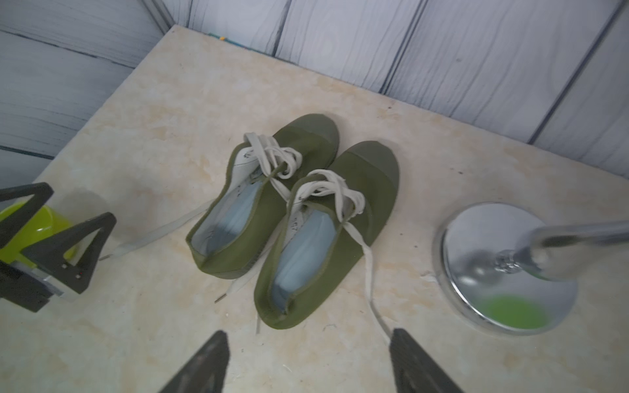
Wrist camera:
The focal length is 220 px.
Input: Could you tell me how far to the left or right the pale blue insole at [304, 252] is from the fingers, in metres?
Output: left by 0.010 metres
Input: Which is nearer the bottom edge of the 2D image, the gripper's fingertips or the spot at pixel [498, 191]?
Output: the gripper's fingertips
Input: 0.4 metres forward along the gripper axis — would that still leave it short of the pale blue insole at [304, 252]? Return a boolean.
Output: false
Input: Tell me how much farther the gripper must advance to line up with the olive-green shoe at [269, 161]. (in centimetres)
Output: 18.7 centimetres
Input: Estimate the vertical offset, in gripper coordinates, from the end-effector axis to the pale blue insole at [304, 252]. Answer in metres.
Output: down by 0.090 metres
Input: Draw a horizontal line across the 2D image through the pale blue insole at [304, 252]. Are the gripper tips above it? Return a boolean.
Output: false
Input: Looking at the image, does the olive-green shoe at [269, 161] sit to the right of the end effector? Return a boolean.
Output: false
